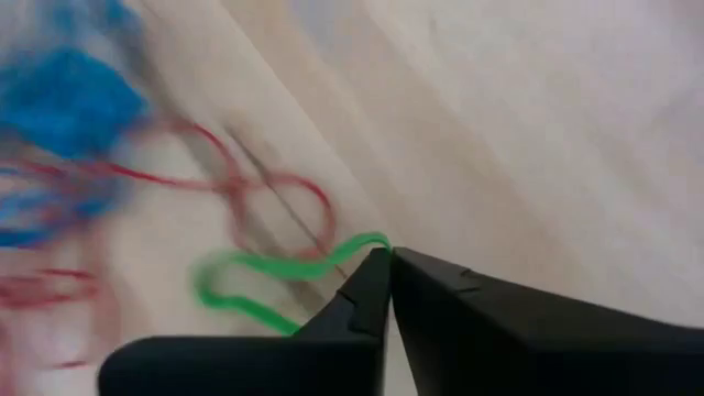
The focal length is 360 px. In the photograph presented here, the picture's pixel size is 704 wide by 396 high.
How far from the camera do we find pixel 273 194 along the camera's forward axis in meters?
0.13

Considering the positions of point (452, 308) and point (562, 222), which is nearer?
point (452, 308)

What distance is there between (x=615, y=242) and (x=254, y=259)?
132 mm

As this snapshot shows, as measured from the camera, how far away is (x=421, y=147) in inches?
5.26

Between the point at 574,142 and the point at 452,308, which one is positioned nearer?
the point at 452,308

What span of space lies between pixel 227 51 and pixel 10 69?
82mm

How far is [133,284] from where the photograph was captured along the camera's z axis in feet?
0.43

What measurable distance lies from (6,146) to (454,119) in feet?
0.56

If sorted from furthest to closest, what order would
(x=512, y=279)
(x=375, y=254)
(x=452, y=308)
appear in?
(x=512, y=279) → (x=375, y=254) → (x=452, y=308)

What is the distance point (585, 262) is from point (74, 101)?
19.6 cm

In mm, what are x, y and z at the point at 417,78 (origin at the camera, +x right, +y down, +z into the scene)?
(24, -47, 136)

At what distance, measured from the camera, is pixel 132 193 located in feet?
0.44

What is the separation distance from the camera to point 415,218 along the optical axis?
131 millimetres

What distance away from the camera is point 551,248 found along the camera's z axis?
129mm

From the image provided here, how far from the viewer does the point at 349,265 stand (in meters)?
0.13

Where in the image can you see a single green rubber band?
(270, 276)

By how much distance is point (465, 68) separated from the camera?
136 millimetres

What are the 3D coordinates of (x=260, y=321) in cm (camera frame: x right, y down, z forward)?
(-3.4, 4.4, 12.8)
